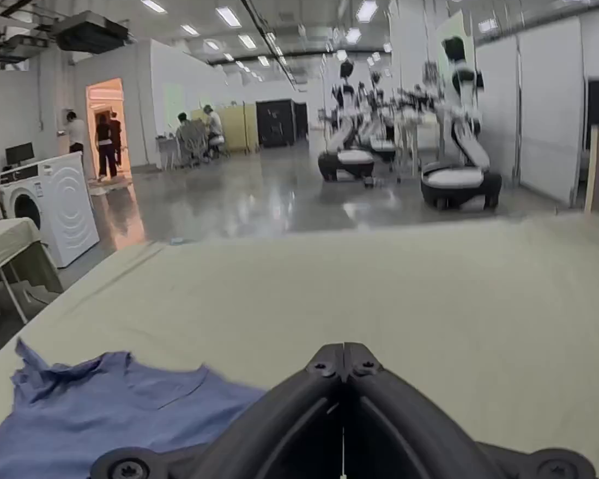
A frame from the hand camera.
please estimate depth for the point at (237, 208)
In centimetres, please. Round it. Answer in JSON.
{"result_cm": 328}
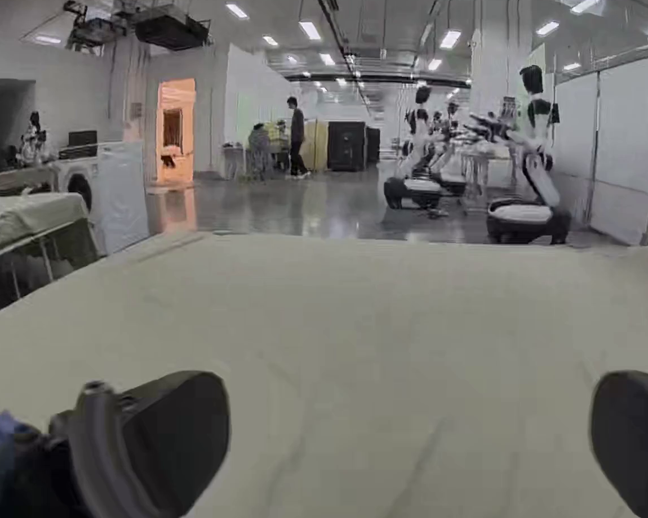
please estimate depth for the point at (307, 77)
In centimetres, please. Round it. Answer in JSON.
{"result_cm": 723}
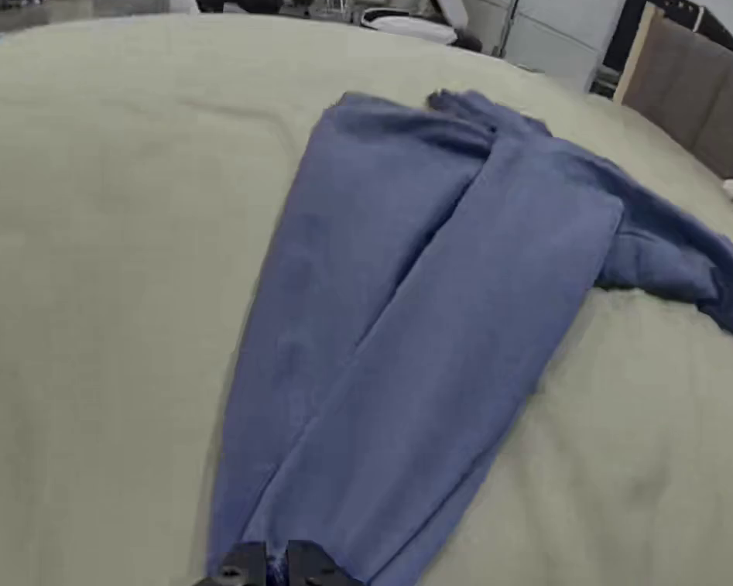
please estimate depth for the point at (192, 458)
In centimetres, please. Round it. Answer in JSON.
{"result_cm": 12}
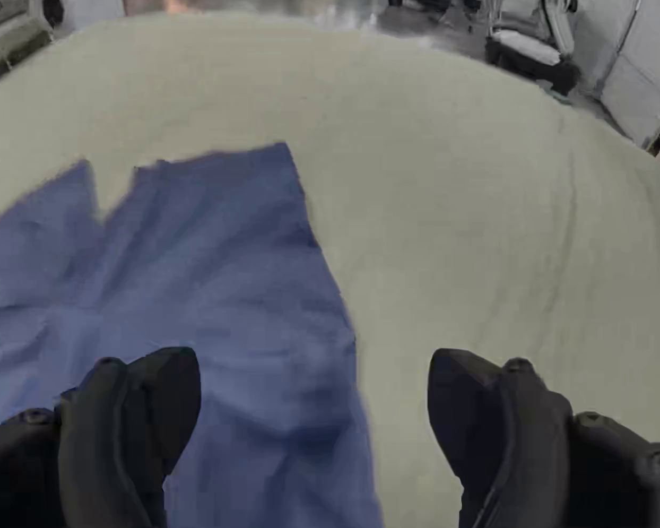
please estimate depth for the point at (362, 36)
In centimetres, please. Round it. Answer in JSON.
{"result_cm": 50}
